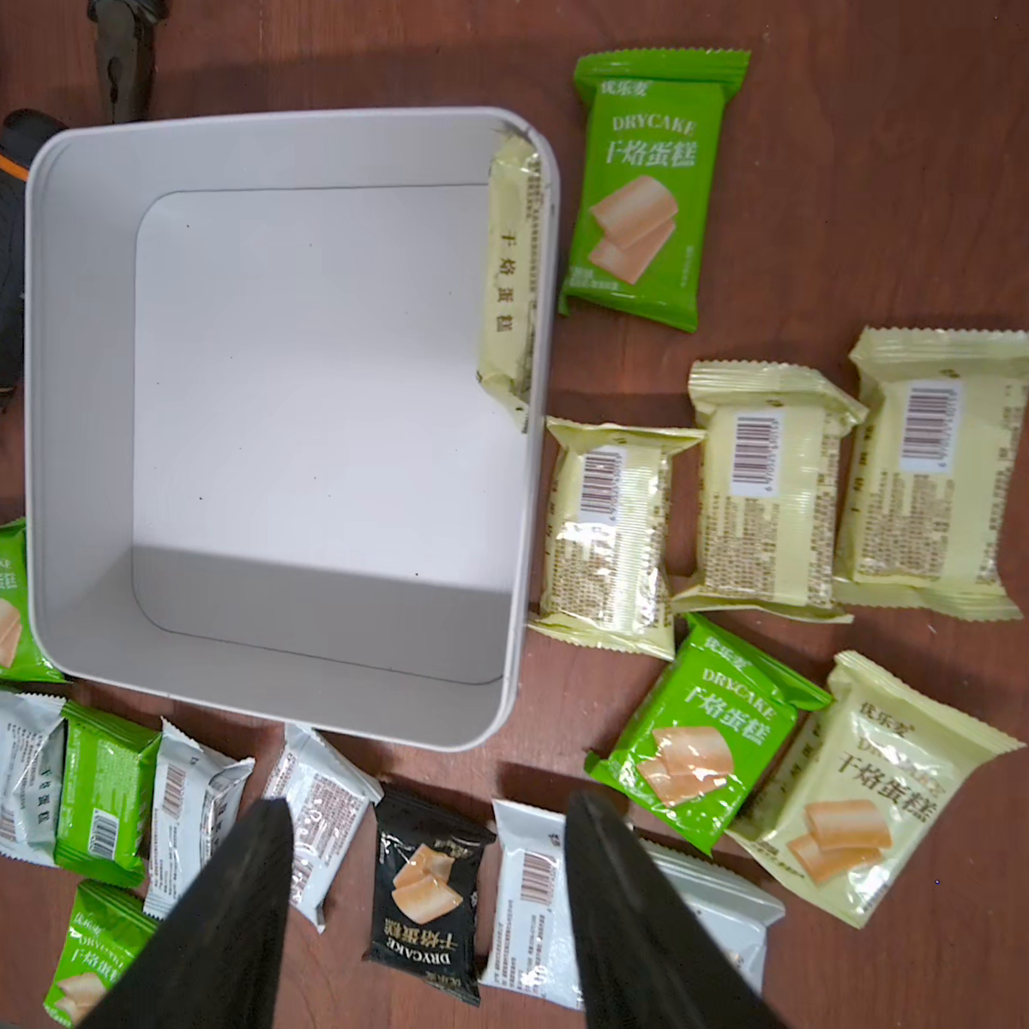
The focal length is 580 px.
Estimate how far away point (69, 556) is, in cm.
24.8
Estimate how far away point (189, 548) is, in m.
0.264
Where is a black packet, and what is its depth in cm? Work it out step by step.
Position in the image: (424, 892)
Opposite edges: (421, 978), (436, 805)
Size in the image = √((436 − 421)² + (978 − 805)²) = 174 px
Real size ≈ 6.9 cm
Distance = focal length × real size / size in the image = 580 × 6.9 / 174 = 23.0 cm
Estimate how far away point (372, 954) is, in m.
0.248
